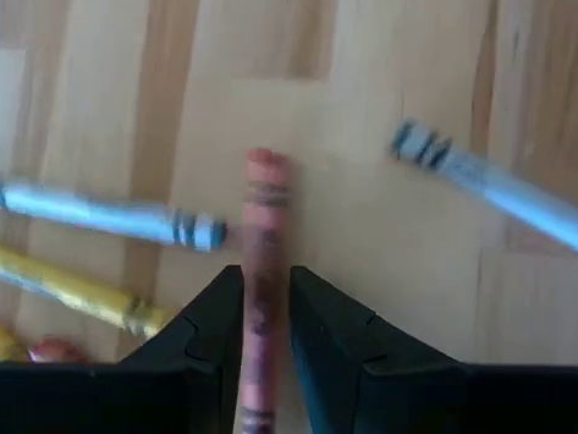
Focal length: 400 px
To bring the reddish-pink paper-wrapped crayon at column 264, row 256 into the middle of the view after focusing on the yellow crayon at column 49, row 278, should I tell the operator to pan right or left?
Right.

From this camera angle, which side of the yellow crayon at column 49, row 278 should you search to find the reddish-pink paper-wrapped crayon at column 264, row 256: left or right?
Right.

